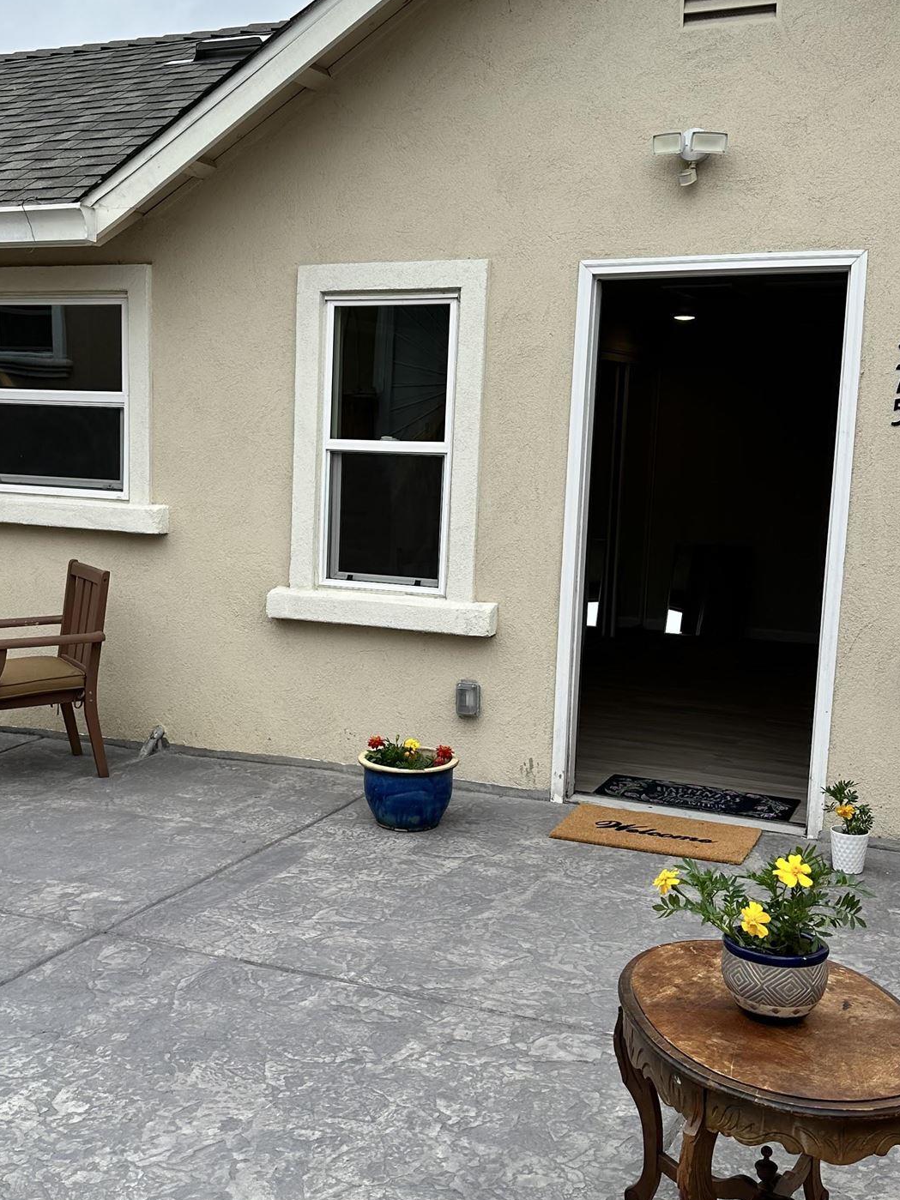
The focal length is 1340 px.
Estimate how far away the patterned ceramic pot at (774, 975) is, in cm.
258.6
